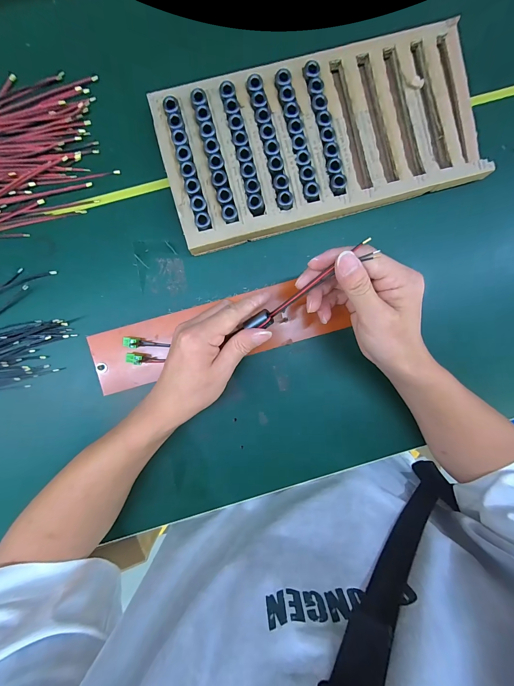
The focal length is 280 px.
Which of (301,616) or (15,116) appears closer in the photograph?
(301,616)

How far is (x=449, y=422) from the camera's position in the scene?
0.947 ft

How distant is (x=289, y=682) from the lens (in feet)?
0.506

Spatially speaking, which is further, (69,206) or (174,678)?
(69,206)

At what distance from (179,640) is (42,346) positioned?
315 mm

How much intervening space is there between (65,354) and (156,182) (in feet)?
0.747

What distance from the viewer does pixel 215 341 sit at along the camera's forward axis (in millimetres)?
258

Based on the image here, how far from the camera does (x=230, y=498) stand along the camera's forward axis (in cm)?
34.6

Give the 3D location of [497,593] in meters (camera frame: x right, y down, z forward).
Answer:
(0.170, 0.178, 0.198)

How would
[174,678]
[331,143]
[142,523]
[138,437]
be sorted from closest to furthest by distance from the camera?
[174,678], [138,437], [331,143], [142,523]

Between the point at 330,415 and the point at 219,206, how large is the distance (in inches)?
10.94

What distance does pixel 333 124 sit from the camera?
0.308 meters

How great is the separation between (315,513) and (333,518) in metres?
0.017

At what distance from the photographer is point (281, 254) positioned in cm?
34.6

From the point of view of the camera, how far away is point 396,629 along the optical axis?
170 millimetres

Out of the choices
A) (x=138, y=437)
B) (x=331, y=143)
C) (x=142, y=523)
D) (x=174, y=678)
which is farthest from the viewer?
(x=142, y=523)

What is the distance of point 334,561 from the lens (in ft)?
0.739

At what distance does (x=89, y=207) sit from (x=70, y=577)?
1.258 feet

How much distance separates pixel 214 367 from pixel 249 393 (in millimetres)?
91

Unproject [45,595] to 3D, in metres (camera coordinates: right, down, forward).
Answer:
(-0.183, 0.218, 0.241)

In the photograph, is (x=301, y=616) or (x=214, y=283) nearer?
(x=301, y=616)

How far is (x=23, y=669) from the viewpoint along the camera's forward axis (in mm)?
194

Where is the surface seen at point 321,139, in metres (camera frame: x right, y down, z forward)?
(0.071, -0.224, 0.308)
